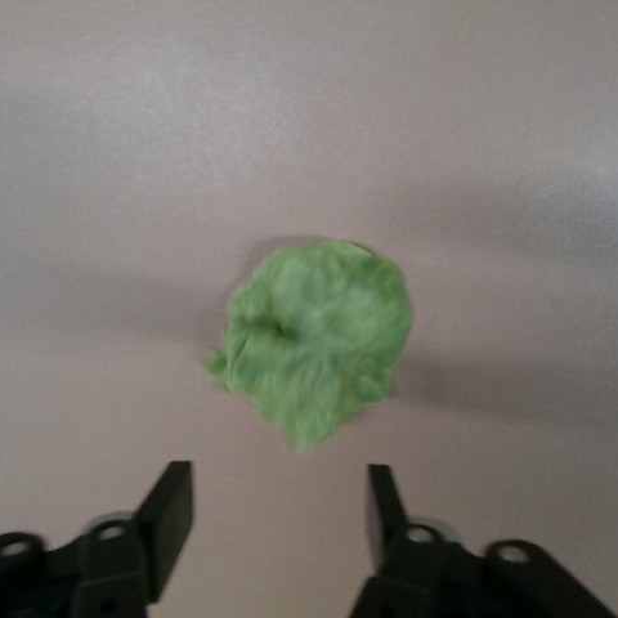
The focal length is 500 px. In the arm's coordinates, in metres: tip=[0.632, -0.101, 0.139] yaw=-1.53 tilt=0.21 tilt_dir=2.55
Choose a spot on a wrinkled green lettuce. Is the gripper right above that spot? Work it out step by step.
Wrinkled green lettuce: pixel (319, 325)
Where the gripper would land: (320, 362)
Gap right in the picture ≈ 0.000 m
Gap up in the picture ≈ 0.024 m
Picture right, in the arm's axes = (cos(yaw), sin(yaw)) = (cos(-1.53), sin(-1.53)) = (0.041, -0.999)
Picture up, in the arm's axes = (-sin(yaw), cos(yaw)) = (0.999, 0.041)
Move = gap right × picture right + gap up × picture up = 0.000 × (0.041, -0.999) + 0.024 × (0.999, 0.041) = (0.024, 0.001) m
New position = tip + move = (0.632, -0.101) + (0.024, 0.001) = (0.656, -0.100) m
Distance to move = √(0.024² + 0.001²) = 0.024 m
Lined up (within 0.02 m)? 0.024 ≥ 0.02, so no
